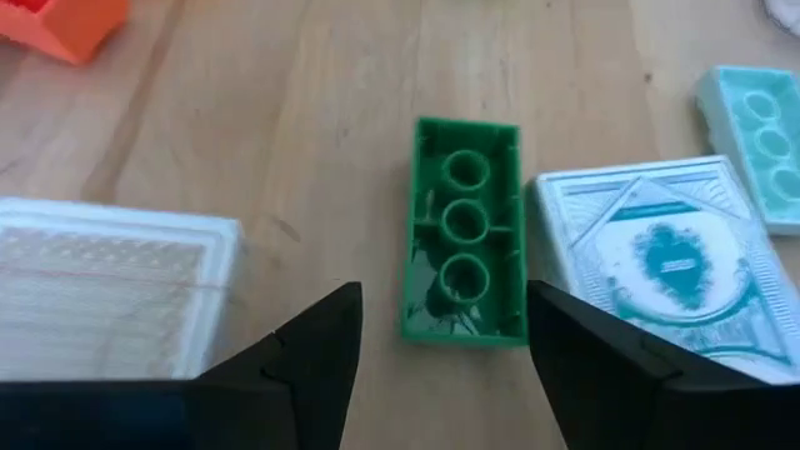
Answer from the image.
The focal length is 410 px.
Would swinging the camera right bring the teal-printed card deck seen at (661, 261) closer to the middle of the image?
yes
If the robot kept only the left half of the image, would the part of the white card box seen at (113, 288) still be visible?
yes
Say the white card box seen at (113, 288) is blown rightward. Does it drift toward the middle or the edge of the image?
the middle
